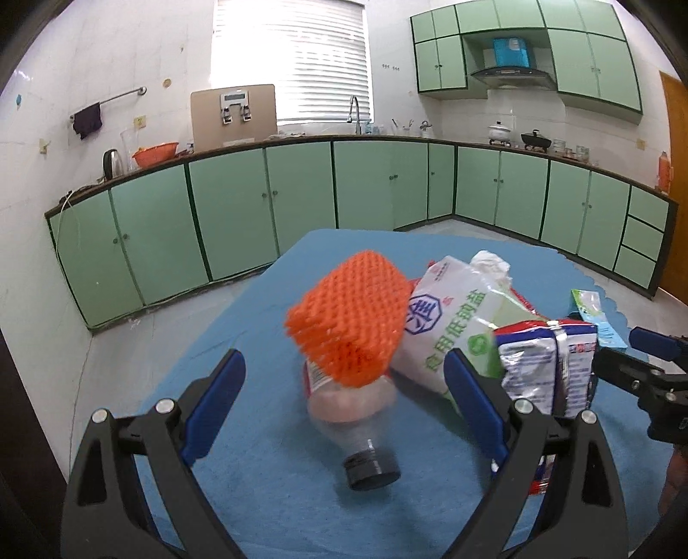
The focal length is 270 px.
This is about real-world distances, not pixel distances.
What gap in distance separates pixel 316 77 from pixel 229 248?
1.61 metres

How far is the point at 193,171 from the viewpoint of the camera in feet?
3.64

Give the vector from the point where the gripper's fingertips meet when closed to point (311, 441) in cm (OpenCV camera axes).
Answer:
(-2.6, 8.3, 3.9)

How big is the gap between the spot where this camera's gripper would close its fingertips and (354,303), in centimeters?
3.3

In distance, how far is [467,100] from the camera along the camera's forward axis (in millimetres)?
2272

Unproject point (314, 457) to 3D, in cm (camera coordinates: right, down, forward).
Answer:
(-2.3, 12.4, 15.7)

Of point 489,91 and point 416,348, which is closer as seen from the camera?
point 416,348

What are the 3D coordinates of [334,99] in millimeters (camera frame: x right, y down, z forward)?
(-109, -1570, 1887)

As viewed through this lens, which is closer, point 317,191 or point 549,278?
point 549,278

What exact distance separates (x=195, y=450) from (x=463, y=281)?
0.702ft

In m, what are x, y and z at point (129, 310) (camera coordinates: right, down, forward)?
(-1.233, 0.159, 1.119)

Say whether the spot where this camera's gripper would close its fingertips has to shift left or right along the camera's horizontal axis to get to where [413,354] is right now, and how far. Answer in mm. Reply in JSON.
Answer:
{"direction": "right", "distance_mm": 52}

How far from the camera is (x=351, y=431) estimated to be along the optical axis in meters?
0.14

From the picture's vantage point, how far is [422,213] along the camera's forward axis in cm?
220.8

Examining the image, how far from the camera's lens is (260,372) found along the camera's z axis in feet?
0.77

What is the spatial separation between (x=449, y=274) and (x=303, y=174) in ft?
4.78

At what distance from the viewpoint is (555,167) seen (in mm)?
1441

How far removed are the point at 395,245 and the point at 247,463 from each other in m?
0.44

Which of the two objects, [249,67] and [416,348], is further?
[249,67]

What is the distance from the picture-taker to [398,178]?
190.0 cm

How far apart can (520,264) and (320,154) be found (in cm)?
140.6

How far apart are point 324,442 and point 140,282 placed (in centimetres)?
146.8

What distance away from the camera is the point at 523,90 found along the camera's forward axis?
1.68 meters

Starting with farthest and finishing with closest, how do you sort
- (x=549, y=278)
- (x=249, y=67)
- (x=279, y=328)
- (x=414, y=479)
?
(x=249, y=67)
(x=549, y=278)
(x=279, y=328)
(x=414, y=479)

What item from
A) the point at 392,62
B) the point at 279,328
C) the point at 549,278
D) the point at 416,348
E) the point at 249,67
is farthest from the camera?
the point at 392,62

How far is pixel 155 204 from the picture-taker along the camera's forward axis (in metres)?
1.04

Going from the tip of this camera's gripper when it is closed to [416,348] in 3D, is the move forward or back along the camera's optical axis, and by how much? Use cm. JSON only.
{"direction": "forward", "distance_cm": 6.8}
